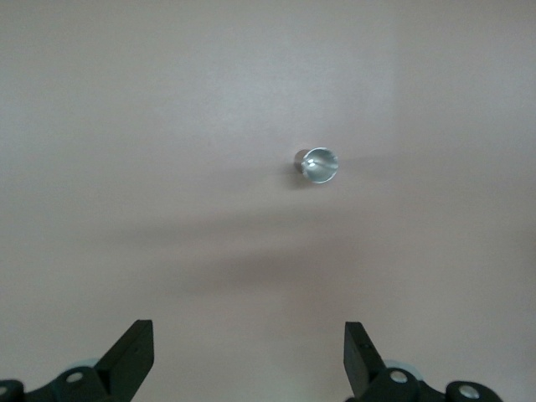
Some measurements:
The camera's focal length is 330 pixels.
Input: To have my jaws aim straight at the jigger, which way in my camera view: up or down?
A: up B: down
Output: A
Input: how far till the fingertips are even with the jigger
A: 58.9 centimeters B: 29.1 centimeters
Output: B
Input: What direction, left or right, puts the gripper in line with the jigger?
A: right B: left
Output: A
